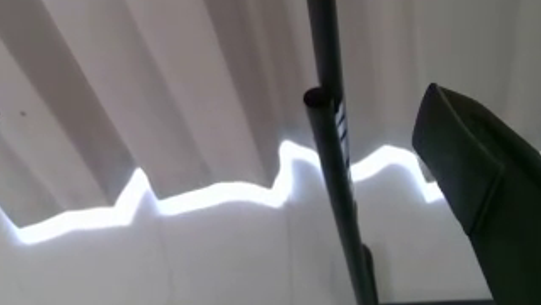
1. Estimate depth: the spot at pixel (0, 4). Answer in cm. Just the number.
85.6
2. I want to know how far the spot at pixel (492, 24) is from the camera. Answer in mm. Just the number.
950
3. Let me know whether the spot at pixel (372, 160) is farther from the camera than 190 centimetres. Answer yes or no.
No.
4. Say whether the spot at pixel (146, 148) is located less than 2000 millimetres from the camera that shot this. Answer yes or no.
Yes.
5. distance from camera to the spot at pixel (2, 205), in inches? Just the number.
48.5
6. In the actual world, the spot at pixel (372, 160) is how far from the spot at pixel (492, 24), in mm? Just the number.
375
